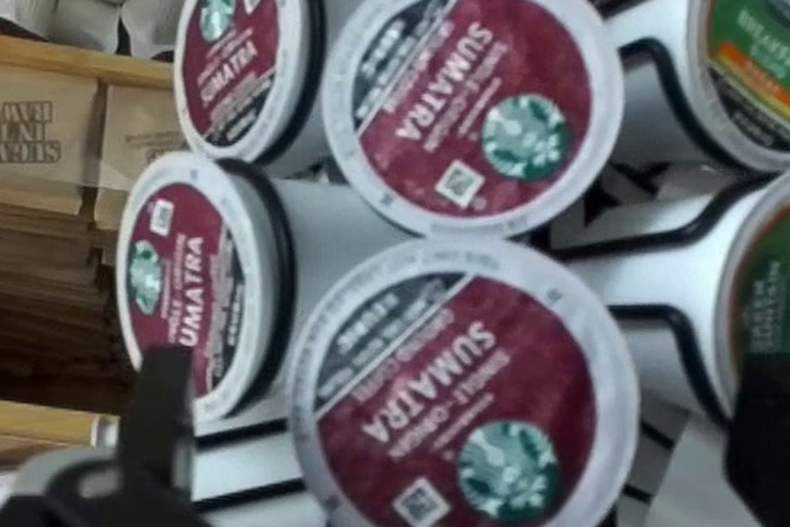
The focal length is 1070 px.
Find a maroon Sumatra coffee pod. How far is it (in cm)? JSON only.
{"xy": [470, 98], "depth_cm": 16.9}
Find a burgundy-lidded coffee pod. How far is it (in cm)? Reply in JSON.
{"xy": [459, 364], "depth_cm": 15.9}
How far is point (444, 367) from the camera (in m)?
0.159
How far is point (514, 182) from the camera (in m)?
0.167
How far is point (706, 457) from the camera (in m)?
0.158
